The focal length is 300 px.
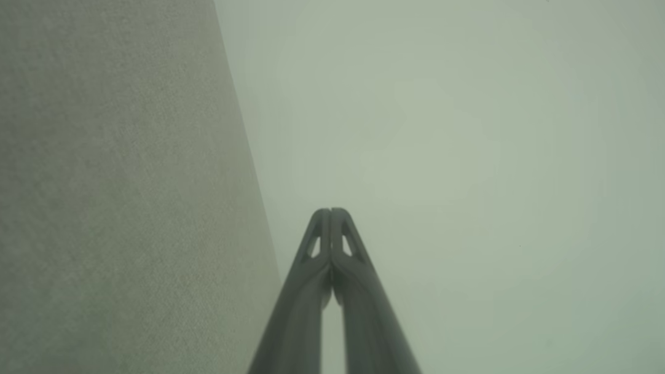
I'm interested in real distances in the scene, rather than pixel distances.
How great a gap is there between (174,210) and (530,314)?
0.791 meters

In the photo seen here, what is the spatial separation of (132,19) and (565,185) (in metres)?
0.707

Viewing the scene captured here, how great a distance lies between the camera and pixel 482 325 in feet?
2.277

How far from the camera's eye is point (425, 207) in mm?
606

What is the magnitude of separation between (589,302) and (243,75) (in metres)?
0.914

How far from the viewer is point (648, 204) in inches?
22.28

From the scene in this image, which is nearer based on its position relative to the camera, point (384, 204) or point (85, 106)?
point (85, 106)

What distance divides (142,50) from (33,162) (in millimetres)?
115

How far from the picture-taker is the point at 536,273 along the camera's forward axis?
2.121 feet

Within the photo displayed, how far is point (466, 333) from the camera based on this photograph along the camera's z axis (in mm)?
700

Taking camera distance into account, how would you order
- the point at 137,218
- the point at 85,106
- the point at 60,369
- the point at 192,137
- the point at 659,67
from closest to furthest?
the point at 60,369, the point at 85,106, the point at 137,218, the point at 192,137, the point at 659,67

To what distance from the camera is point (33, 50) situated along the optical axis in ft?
0.433

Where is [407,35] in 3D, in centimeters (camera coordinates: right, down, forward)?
(13.5, -27.1, 53.5)

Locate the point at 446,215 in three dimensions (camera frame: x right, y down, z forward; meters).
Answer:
(0.234, 0.058, 0.610)

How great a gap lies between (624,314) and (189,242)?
3.081 ft

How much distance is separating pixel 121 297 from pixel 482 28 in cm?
60.8

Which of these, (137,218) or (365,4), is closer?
(137,218)

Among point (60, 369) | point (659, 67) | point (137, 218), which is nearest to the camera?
point (60, 369)

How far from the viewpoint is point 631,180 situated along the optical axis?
55.2cm

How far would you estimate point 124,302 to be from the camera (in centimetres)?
17.1

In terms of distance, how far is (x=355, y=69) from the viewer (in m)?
0.570

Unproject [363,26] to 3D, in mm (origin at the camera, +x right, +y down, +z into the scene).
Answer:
(57, -292, 548)
